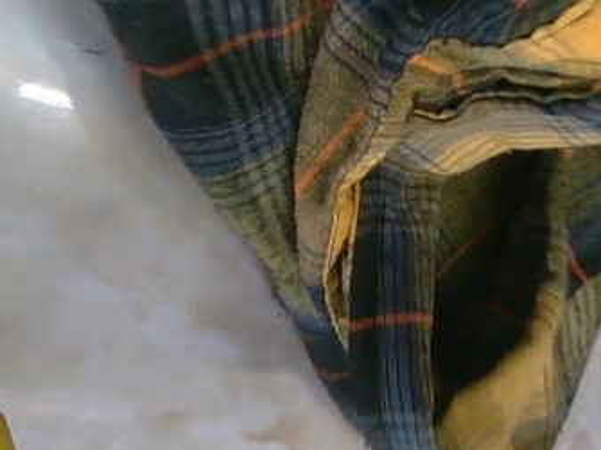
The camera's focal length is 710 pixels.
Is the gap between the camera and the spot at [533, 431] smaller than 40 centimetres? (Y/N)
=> Y.
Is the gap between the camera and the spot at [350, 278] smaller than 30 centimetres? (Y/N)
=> Y.
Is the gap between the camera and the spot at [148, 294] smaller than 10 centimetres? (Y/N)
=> N.
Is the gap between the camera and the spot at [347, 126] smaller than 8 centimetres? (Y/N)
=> N.
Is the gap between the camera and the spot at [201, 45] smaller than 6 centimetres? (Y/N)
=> N.
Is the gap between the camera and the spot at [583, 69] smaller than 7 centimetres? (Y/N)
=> N.
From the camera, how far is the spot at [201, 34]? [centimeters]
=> 13.2 centimetres.
